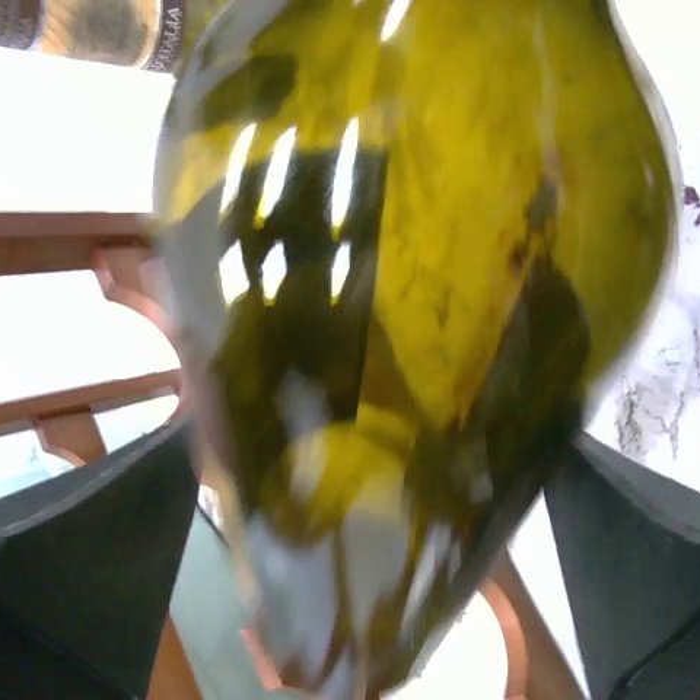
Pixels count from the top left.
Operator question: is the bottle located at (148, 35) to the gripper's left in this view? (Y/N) Y
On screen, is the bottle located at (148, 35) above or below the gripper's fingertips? above
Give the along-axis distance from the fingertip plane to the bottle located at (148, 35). 10.3 inches
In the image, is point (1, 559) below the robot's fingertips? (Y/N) Y
